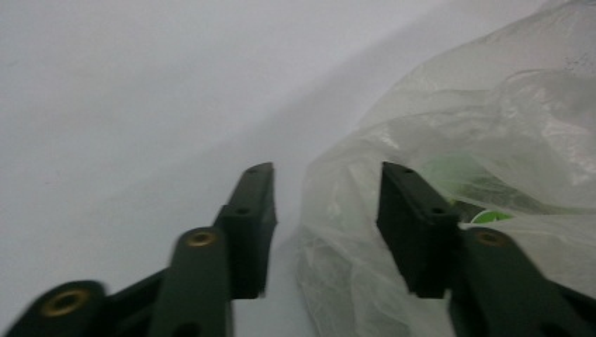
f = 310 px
Which has the lower depth value, point (x=229, y=127) or point (x=148, y=261)?
A. point (x=148, y=261)
B. point (x=229, y=127)
A.
Which has the lower depth value, point (x=218, y=72) or point (x=24, y=232)?
A. point (x=24, y=232)
B. point (x=218, y=72)
A.
Which has the lower depth value, point (x=14, y=291) or point (x=131, y=89)?
A. point (x=131, y=89)
B. point (x=14, y=291)
B.
What's the length of the vector from point (x=24, y=232) to point (x=182, y=51)?
A. 125 mm
B. 82 mm
C. 54 mm
D. 191 mm
A.
How far into the scene is point (x=182, y=51), counting from the camera?
A. 189 mm
B. 269 mm
A.
